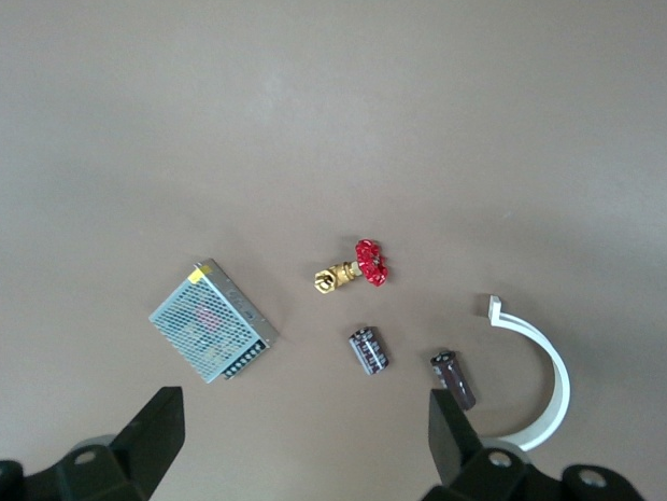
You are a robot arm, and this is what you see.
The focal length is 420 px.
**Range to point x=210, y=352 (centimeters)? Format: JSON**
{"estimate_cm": 50.0}

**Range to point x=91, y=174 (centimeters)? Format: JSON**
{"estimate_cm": 52.6}

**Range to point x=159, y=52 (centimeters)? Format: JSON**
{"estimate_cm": 47.7}

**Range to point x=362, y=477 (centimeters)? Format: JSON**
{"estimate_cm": 53.1}

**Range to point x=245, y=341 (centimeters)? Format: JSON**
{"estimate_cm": 48.5}

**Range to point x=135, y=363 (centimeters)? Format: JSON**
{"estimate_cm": 57.0}

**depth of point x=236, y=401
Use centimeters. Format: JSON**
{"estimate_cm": 54.8}

